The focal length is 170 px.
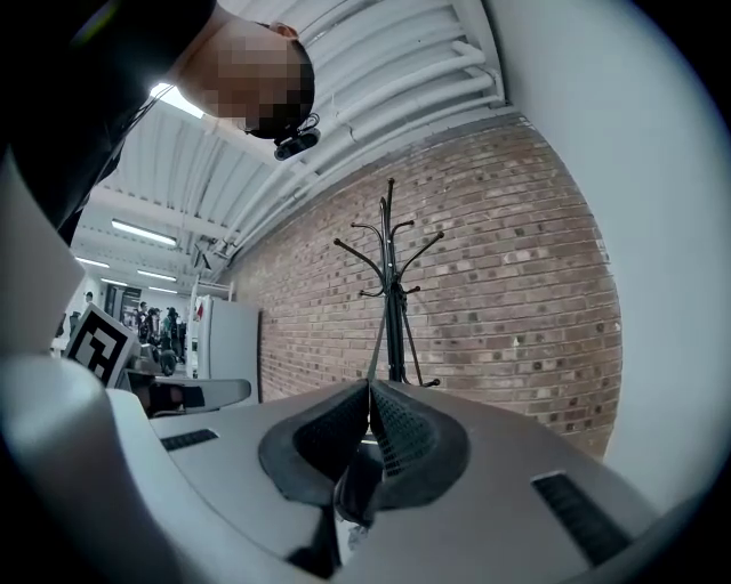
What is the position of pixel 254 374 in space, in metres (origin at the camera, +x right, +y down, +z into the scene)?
(-1.191, 0.830, 1.506)

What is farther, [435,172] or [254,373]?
[254,373]

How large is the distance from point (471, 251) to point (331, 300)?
0.87 meters

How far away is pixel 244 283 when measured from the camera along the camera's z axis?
2239 millimetres

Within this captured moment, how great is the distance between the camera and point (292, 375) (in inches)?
50.19

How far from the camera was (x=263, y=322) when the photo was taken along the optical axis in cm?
169.5

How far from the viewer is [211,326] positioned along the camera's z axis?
123.8 cm

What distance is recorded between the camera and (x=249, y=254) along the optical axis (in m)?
2.36

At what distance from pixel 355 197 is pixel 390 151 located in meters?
0.47

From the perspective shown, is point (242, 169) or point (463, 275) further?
point (242, 169)

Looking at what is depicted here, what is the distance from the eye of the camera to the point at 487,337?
632 mm

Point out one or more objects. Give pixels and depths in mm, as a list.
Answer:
- coat rack (391, 285): 553 mm

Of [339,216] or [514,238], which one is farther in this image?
[339,216]

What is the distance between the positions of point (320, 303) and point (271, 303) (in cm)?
78.9

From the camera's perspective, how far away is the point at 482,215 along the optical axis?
0.71 metres

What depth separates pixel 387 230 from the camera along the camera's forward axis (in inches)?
23.79

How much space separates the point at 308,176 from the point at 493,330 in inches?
66.64

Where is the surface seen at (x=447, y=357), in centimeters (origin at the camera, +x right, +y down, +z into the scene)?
(34.7, 28.1, 70.9)
